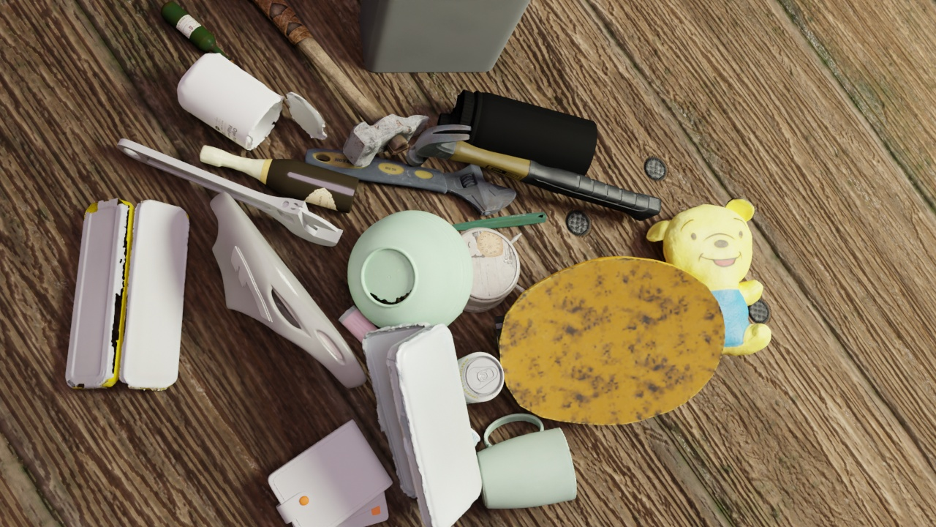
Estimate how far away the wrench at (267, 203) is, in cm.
78.3
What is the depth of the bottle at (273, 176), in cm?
80.5
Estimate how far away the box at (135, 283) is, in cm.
73.3
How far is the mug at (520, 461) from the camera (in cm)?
78.8
